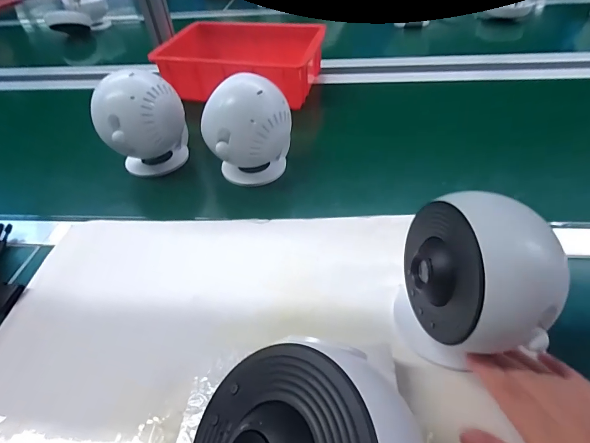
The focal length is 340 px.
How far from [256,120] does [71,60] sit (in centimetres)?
91.9

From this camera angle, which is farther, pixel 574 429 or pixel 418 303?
pixel 418 303

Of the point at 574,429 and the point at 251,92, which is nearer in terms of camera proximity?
the point at 574,429

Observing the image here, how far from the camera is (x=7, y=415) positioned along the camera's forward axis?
27.9 cm

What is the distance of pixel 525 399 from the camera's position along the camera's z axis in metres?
0.221

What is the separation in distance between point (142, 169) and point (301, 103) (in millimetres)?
293

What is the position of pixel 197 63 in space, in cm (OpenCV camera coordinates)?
(-17.7, -28.7, 62.6)

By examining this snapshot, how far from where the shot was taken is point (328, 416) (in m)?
0.149

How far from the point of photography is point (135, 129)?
17.24 inches

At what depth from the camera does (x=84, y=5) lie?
38.02 inches

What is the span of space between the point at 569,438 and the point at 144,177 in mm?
521

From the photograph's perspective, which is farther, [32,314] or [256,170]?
[256,170]

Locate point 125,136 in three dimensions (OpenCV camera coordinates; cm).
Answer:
(-21.2, -10.6, 43.1)

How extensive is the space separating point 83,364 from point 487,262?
0.351 metres

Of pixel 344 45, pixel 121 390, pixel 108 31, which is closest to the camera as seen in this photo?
pixel 121 390

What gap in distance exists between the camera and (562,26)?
90.4 centimetres

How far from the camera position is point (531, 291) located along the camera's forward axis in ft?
0.698

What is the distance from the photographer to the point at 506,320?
0.214m

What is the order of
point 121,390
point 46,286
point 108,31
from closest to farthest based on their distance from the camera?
point 121,390 < point 46,286 < point 108,31

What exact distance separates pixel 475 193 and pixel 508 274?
0.064 meters

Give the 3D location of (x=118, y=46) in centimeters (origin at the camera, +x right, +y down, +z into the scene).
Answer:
(-55.5, -54.9, 108.4)

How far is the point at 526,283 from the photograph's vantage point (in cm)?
21.4

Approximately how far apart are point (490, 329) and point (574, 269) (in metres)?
0.200
